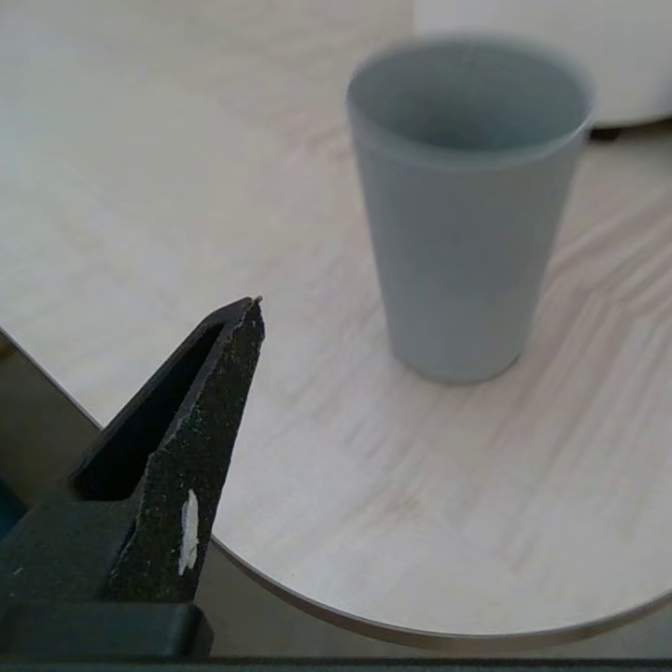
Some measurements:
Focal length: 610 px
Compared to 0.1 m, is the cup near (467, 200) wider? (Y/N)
N
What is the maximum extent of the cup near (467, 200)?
About 0.134 m
